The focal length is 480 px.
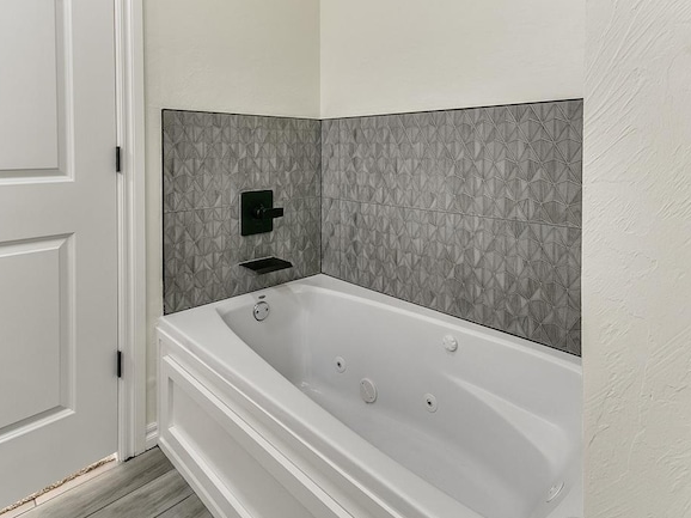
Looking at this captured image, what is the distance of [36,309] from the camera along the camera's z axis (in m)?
1.59

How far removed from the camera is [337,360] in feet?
7.04

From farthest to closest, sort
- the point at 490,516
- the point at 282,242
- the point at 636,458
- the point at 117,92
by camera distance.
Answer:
the point at 282,242
the point at 117,92
the point at 490,516
the point at 636,458

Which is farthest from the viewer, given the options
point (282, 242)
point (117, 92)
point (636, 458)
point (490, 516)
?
point (282, 242)

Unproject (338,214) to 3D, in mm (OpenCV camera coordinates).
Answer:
(-32, -217, 2354)

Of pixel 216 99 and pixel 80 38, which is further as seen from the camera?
pixel 216 99

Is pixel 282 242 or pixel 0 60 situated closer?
pixel 0 60

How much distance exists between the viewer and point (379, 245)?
2180 mm

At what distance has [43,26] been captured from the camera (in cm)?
151

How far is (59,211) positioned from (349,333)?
3.93ft

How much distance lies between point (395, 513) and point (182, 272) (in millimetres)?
1347

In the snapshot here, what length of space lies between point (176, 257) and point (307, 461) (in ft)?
3.58

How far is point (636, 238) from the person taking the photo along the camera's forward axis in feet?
1.42

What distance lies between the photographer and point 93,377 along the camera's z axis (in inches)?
69.5

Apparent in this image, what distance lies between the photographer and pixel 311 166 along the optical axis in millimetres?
2363

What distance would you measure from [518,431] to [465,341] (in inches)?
13.5

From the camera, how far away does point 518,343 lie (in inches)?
64.4

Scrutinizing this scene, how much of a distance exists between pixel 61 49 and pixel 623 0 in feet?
5.53

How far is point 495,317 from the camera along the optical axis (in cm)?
179

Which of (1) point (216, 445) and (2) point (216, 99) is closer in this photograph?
(1) point (216, 445)

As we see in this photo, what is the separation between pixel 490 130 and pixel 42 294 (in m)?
1.62

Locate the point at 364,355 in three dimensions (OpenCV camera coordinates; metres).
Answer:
(0.08, 0.41, 2.04)

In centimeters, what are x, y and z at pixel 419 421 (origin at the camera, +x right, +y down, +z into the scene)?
(28, 61, 181)
